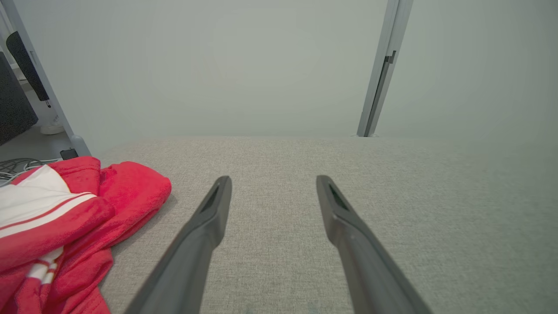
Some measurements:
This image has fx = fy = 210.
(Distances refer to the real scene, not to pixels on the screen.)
The estimated distance from pixel [169, 175] to pixel [229, 270] is 17.6 cm.
Pixel [467, 215] appears at a camera distance of 23.8 cm.
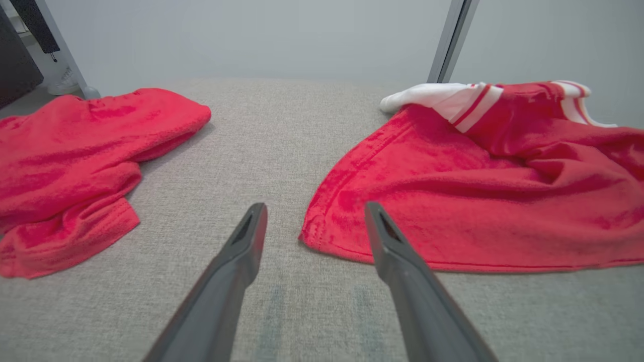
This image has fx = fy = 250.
The estimated distance from pixel [141, 347] to pixel [230, 223] is 8.0 cm.
Pixel [340, 136] appears at a camera distance of 24.9 cm.
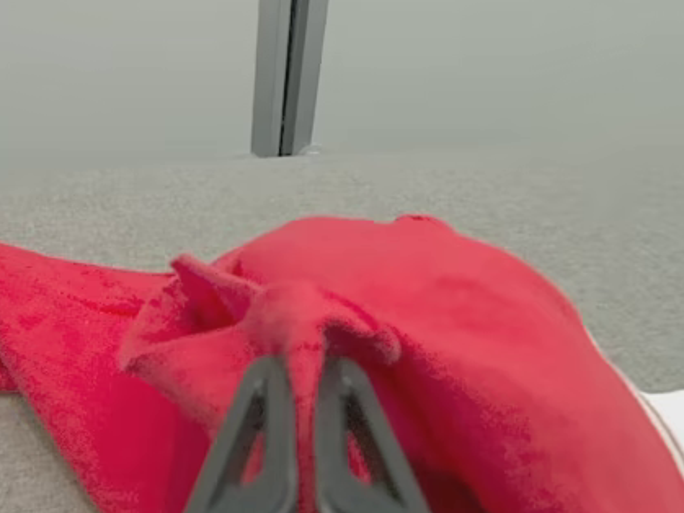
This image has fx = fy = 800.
The estimated distance from pixel [152, 85] to pixel [585, 479] is 59.4 cm.
Pixel [585, 479] appears at a camera distance of 12.4 cm.
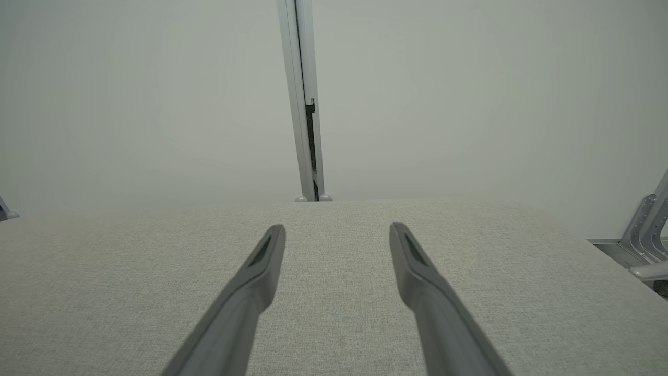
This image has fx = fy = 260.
The estimated distance from pixel [390, 299] to pixel [528, 170] is 62.5 cm.
Pixel [528, 170] appears at a camera distance of 65.0 cm.
